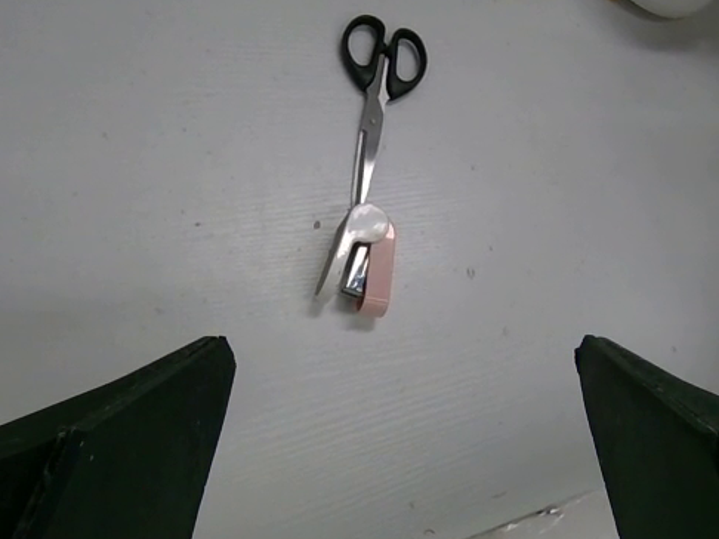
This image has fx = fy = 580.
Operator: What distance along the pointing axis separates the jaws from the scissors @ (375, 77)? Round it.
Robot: Roughly 29 cm.
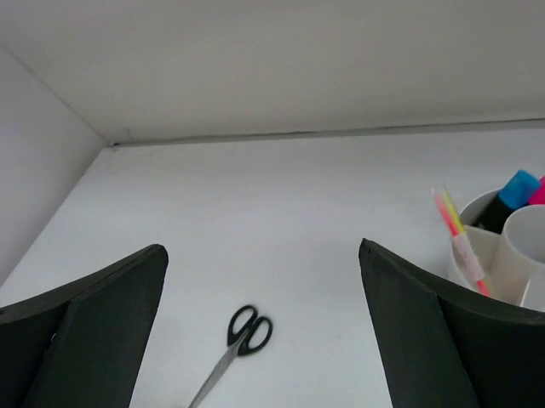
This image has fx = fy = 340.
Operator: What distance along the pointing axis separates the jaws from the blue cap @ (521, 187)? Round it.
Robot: Roughly 14 cm.
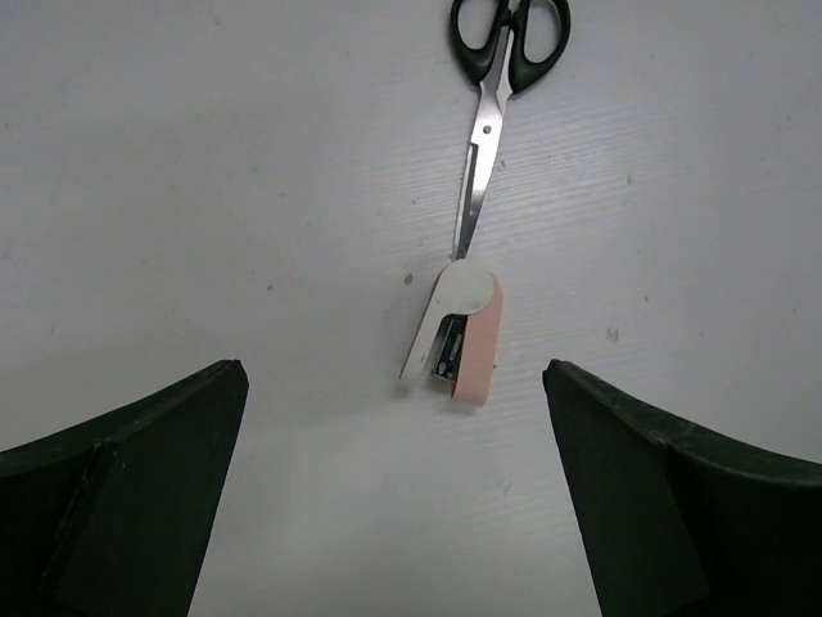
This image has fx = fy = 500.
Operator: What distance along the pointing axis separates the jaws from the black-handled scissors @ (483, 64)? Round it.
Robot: Roughly 18 cm.
